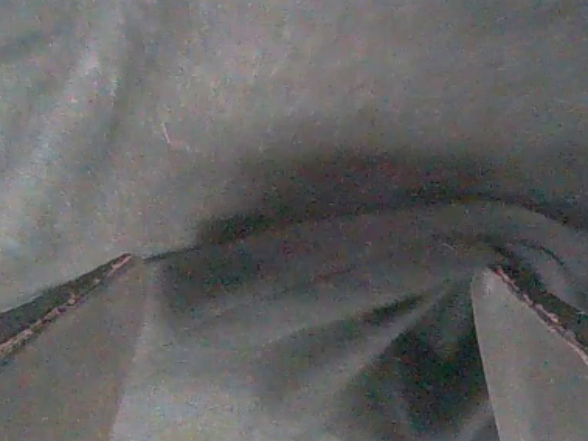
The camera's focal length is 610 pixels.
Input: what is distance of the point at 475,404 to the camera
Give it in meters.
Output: about 0.165 m
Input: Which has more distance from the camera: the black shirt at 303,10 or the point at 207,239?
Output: the point at 207,239
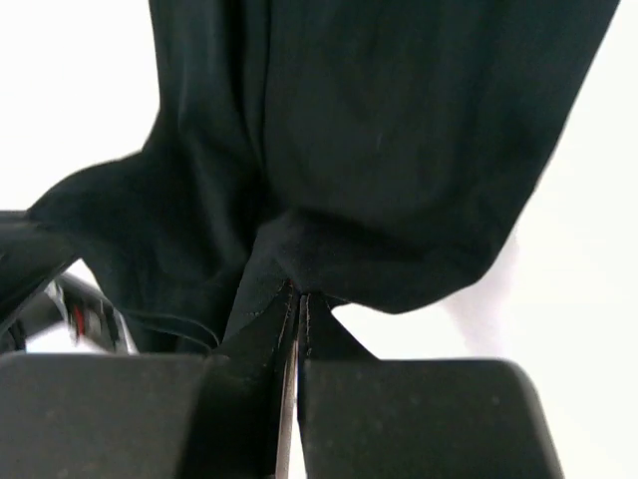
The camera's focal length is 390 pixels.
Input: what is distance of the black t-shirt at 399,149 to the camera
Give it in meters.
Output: about 0.182 m
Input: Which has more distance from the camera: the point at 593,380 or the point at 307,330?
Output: the point at 593,380
